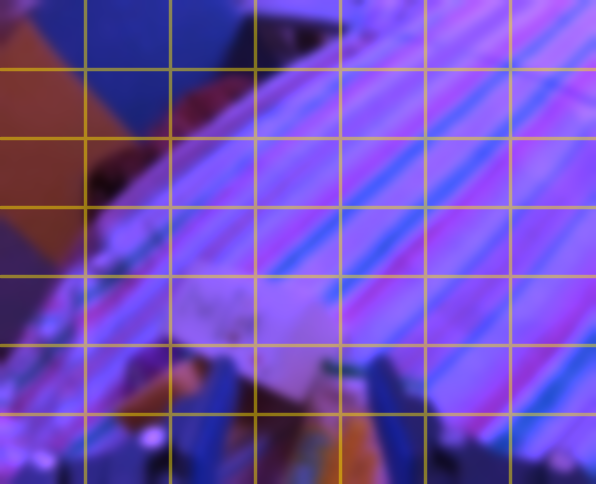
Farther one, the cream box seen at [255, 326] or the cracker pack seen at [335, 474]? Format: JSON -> {"value": "cream box"}
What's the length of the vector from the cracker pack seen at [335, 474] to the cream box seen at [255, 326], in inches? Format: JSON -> {"value_in": 3.3}
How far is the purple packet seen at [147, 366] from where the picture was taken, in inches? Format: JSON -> {"value_in": 9.1}
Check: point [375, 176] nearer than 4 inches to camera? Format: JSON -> {"value": false}
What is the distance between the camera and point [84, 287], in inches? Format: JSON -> {"value_in": 13.4}
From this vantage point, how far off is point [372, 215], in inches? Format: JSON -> {"value_in": 10.0}
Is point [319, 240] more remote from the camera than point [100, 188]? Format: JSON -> {"value": false}
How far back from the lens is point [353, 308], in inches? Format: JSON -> {"value_in": 8.8}
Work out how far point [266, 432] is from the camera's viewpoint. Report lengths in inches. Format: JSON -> {"value_in": 7.9}
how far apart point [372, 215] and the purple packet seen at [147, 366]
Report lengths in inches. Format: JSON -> {"value_in": 7.3}
